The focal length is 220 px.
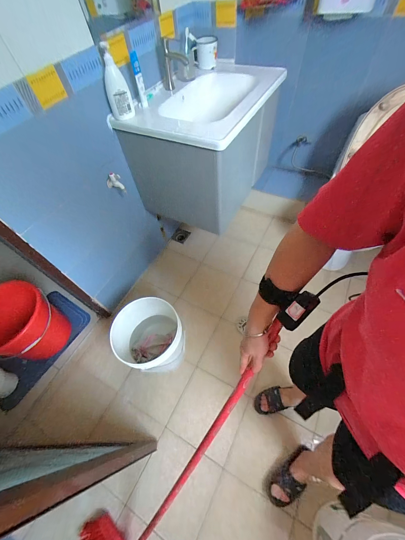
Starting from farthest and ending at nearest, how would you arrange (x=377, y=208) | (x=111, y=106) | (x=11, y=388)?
(x=11, y=388), (x=111, y=106), (x=377, y=208)

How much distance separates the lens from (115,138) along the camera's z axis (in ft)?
3.05

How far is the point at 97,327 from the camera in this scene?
4.473 ft

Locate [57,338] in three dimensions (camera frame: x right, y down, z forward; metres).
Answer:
(-0.825, 0.389, 1.267)

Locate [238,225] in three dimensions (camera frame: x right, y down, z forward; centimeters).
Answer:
(26.8, -33.3, 166.7)

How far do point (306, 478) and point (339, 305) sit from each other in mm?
843

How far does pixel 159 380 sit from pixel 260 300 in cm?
93.4

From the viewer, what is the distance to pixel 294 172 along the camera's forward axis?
1557mm

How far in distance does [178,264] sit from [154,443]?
3.231 feet

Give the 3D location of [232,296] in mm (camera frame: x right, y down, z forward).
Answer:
(185, 164, 1365)

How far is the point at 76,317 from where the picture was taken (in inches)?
52.53

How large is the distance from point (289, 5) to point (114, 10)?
906 mm

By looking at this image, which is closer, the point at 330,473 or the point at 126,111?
the point at 330,473

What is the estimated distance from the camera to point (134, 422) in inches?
42.67

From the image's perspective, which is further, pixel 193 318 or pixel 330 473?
pixel 193 318

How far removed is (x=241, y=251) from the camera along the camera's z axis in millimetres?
1696

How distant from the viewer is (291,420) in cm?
101.4

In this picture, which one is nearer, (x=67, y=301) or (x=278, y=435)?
(x=278, y=435)

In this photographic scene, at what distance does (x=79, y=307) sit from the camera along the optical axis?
1.37m

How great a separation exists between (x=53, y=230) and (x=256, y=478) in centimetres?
132.4

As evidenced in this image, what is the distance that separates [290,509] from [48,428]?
1.13m

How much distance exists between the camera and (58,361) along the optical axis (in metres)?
1.24

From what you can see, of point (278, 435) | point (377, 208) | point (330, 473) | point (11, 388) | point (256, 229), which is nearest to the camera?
point (377, 208)
